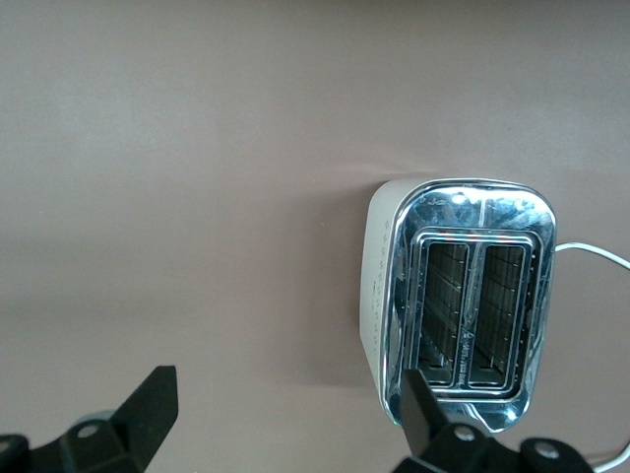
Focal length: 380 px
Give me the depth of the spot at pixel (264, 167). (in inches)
19.7 inches

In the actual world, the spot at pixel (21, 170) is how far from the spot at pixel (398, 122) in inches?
19.6 inches

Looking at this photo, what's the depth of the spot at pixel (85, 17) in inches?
18.4 inches

